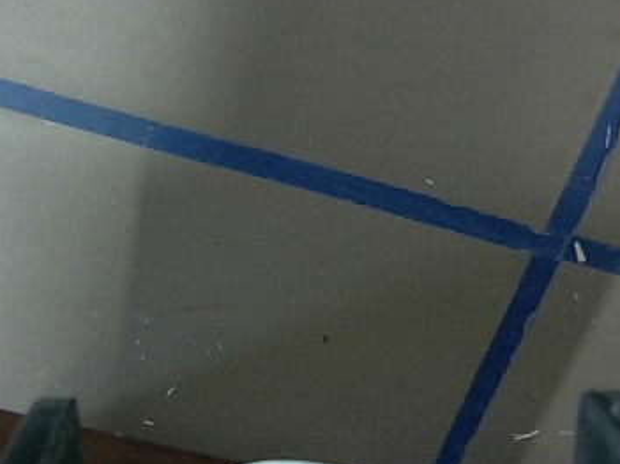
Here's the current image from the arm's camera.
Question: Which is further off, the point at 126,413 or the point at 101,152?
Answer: The point at 126,413.

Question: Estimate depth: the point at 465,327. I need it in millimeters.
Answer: Maybe 299 mm.

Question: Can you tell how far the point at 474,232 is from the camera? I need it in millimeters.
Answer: Close to 282 mm.

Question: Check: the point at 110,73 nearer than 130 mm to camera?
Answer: no

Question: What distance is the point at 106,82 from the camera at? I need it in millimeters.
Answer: That's 264 mm.

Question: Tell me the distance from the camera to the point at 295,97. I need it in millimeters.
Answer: Around 264 mm.

